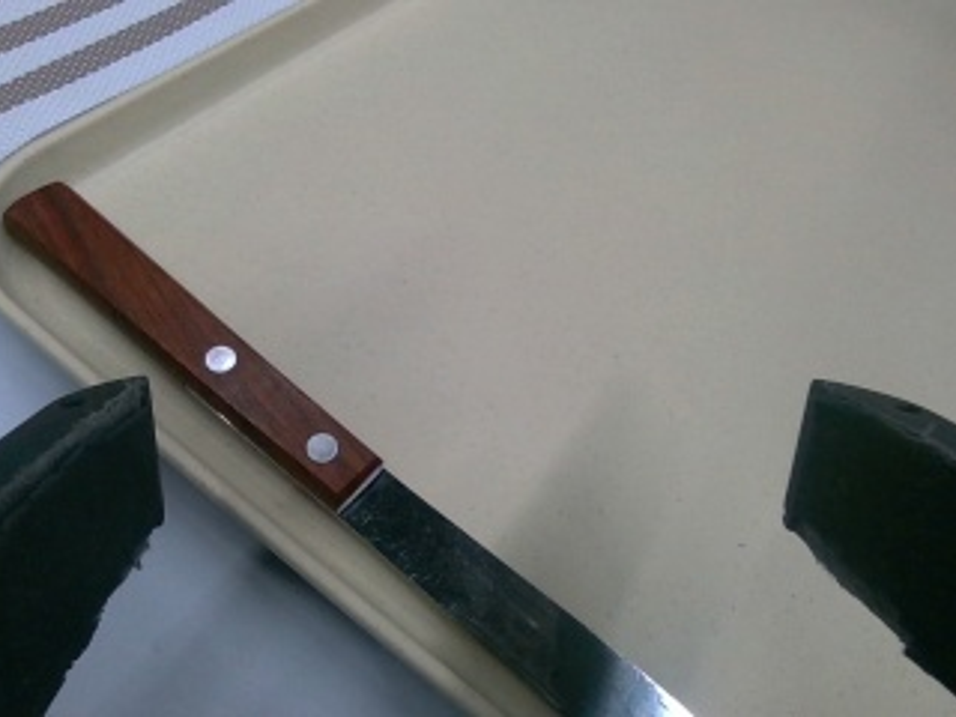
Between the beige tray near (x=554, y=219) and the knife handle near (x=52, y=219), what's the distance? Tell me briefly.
It comes to 12.4 cm.
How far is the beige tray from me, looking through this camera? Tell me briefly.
I'd say 17.9 cm.
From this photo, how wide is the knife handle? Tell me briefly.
Just about 1.4 cm.
